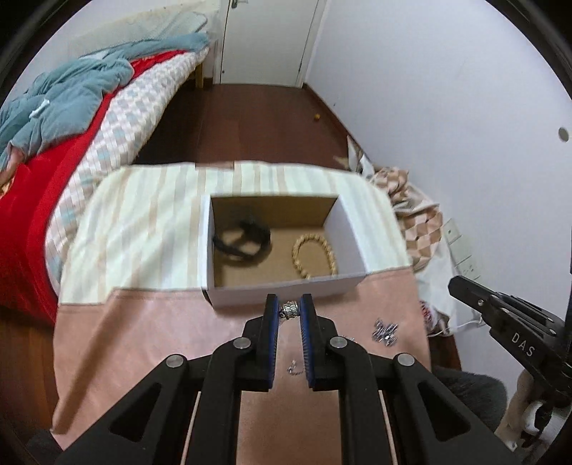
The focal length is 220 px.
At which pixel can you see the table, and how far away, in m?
(143,222), 0.277 m

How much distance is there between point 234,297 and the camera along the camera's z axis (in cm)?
21.8

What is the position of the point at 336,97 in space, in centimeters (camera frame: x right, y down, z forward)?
(37.6, -111.7, 139.4)

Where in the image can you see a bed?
(72,125)

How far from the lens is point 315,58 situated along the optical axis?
1.528 metres

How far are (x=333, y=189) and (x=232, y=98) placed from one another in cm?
164.3

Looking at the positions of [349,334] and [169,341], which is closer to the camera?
[169,341]

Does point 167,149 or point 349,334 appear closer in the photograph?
point 349,334

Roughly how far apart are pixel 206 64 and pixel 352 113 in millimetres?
1459

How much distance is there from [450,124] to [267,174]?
0.793 meters

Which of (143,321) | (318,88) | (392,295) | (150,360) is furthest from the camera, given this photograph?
(318,88)

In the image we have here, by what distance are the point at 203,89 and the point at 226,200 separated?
2.004m

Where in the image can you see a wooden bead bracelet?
[316, 256]

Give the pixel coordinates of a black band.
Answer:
[243, 238]

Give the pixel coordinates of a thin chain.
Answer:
(293,368)

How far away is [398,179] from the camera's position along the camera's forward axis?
2.278 ft

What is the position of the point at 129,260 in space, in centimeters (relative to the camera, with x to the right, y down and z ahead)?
(-21.5, 2.4, 24.2)

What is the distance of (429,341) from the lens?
689 mm

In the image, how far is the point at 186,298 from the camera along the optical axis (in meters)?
0.244

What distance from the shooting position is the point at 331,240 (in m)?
0.316

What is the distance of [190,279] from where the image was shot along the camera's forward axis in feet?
0.843

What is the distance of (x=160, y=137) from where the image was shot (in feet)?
3.489

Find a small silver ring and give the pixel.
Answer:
(289, 308)
